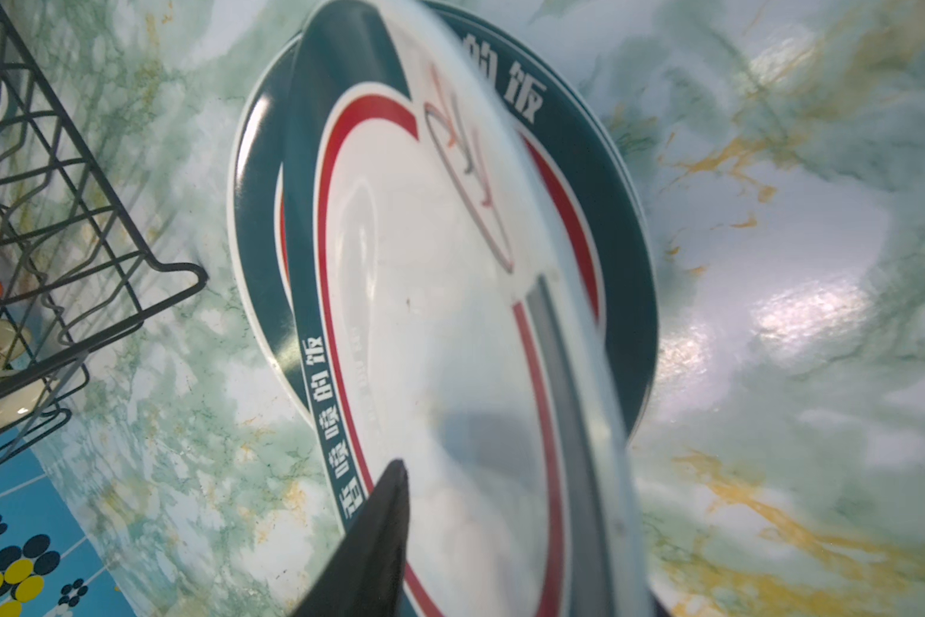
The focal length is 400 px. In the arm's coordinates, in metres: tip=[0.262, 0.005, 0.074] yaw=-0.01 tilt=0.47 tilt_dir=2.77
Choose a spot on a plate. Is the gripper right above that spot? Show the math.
Plate: pixel (524, 528)
Going straight down, the gripper lands at: (545, 344)
Error right in the picture: about 0.016 m (measured parallel to the ground, though from here the point appears left of the landing spot)
Error up in the picture: about 0.004 m
Picture right, in the arm's axes = (cos(yaw), sin(yaw)) = (cos(-0.01), sin(-0.01)) = (1.000, -0.010)
Picture up, in the arm's axes = (-sin(yaw), cos(yaw)) = (0.010, 1.000)
Move = error right * picture right + error up * picture up = 0.016 * (1.000, -0.010) + 0.004 * (0.010, 1.000) = (0.016, 0.004) m
New position = tip + move = (0.262, 0.005) + (0.016, 0.004) = (0.278, 0.009) m
Length of the move = sqrt(0.016^2 + 0.004^2) = 0.016 m
Lined up (within 0.02 m)? 0.016 < 0.02, so yes
